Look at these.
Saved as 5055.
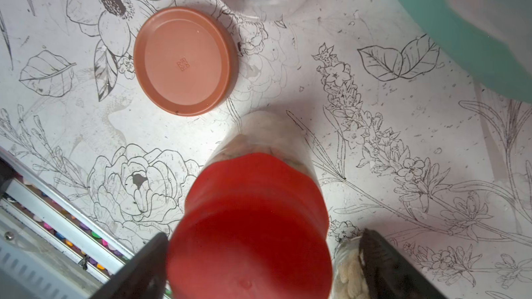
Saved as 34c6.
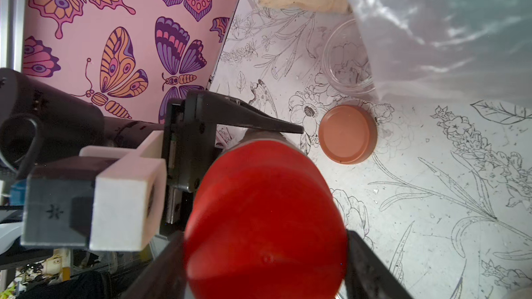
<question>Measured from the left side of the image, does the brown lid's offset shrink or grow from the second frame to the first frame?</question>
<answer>shrink</answer>
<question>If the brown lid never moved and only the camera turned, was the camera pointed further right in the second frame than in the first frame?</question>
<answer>no</answer>
